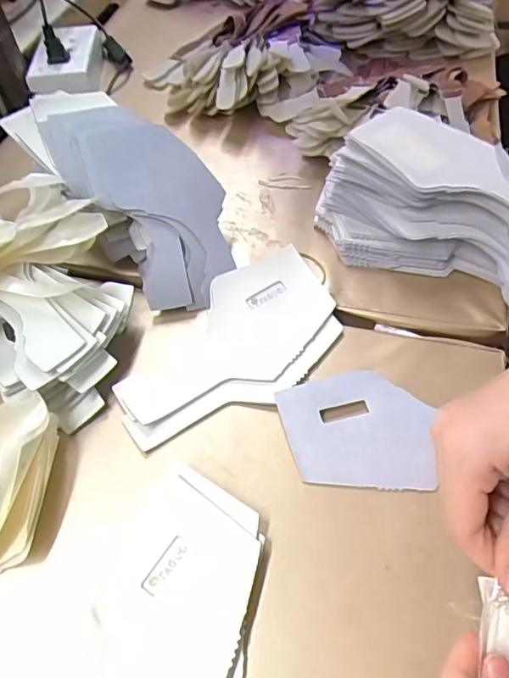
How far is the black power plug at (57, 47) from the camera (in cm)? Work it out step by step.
Edge pixels: (46, 23), (54, 65)
True span ≈ 5.0 cm
Span in pixels = √((54 − 46)² + (65 − 23)²) = 43 px
Focal length ≈ 510 px
Depth = focal length × true span ÷ span in pixels = 510 × 5.0 ÷ 43 = 59.3 cm
